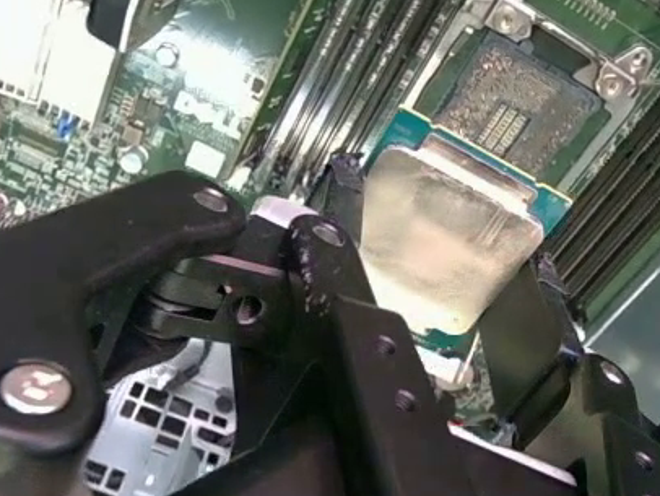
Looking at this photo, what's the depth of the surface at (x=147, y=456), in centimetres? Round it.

Depth: 31 centimetres.

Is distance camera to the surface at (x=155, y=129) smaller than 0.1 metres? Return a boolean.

false

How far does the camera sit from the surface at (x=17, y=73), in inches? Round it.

It's roughly 10 inches from the lens.

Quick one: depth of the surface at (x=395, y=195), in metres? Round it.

Estimated at 0.14 metres.

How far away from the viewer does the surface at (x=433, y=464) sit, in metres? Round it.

The depth is 0.07 metres.

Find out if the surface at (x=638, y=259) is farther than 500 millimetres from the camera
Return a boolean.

false

